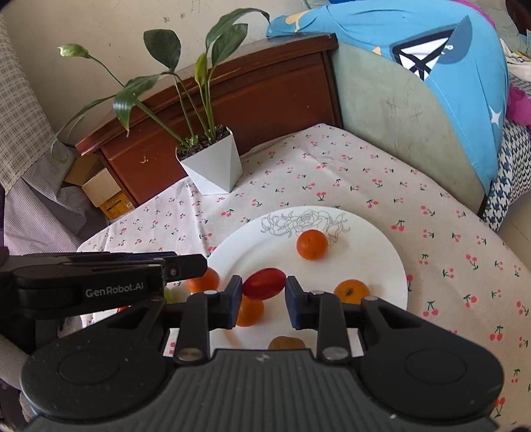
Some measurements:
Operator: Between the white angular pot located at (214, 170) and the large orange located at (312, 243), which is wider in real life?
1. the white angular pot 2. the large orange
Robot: 1. the white angular pot
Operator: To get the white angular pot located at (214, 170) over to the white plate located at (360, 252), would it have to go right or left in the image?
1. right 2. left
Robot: 1. right
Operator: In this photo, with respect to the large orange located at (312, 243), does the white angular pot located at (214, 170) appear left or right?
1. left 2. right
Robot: 1. left
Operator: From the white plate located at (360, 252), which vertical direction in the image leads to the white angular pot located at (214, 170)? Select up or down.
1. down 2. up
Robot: 2. up
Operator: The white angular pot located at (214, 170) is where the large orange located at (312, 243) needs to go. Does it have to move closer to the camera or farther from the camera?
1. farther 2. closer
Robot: 1. farther
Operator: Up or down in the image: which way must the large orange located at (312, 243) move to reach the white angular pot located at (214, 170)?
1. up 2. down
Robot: 1. up
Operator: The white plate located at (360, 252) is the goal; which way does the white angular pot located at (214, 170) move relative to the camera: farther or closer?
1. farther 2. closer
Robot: 2. closer
